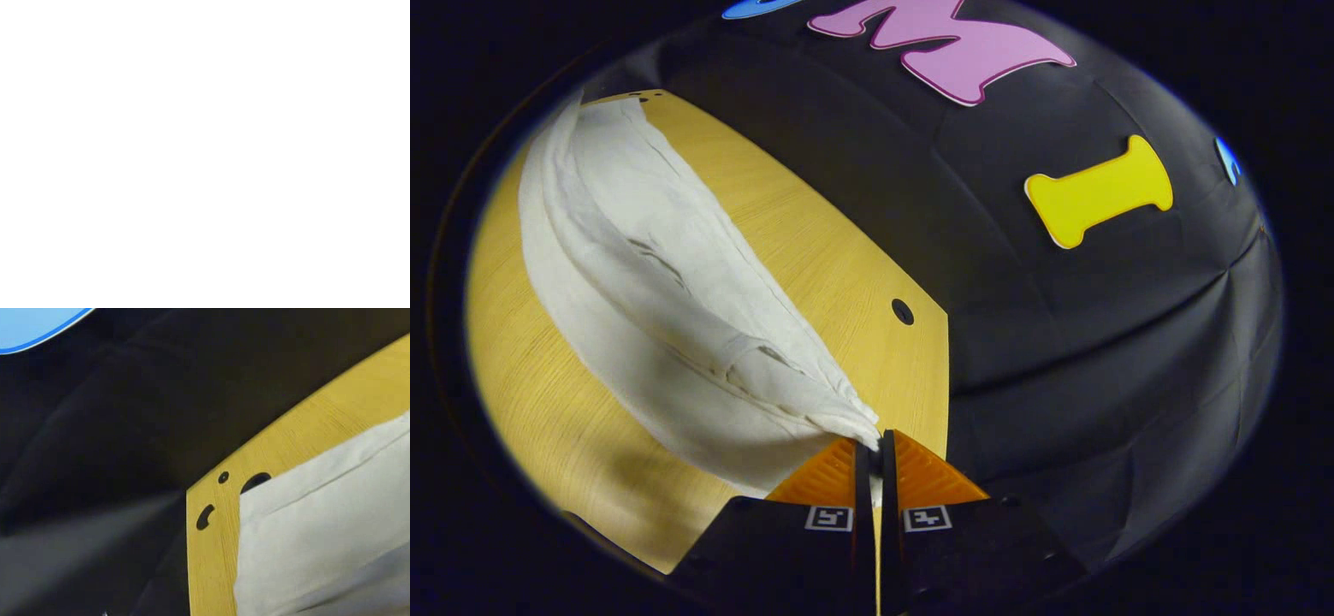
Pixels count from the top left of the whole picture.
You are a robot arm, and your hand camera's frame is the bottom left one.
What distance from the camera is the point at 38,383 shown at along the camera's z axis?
312 millimetres

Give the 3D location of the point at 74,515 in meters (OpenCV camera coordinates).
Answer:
(-0.238, 0.097, 0.459)

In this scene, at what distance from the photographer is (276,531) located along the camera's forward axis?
295 mm

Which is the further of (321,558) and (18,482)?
(18,482)

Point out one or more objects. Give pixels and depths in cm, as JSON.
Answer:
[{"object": "light wooden tabletop", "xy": [306, 421], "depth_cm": 42.6}]

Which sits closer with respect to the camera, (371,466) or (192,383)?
(371,466)

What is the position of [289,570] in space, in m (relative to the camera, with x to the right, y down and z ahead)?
(0.078, 0.116, 0.238)

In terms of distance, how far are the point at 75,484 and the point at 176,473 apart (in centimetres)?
18.0

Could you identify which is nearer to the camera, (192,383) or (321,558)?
(321,558)

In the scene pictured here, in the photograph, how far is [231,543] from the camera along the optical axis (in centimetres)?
34.8

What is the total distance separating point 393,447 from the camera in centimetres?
24.6

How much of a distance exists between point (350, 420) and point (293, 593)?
27.3 centimetres

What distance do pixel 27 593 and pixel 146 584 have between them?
255 mm

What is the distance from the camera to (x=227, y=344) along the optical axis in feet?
1.168

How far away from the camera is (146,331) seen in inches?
12.61

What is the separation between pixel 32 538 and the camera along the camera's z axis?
42.7cm

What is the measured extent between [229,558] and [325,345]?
387 mm

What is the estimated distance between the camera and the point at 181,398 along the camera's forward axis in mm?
393
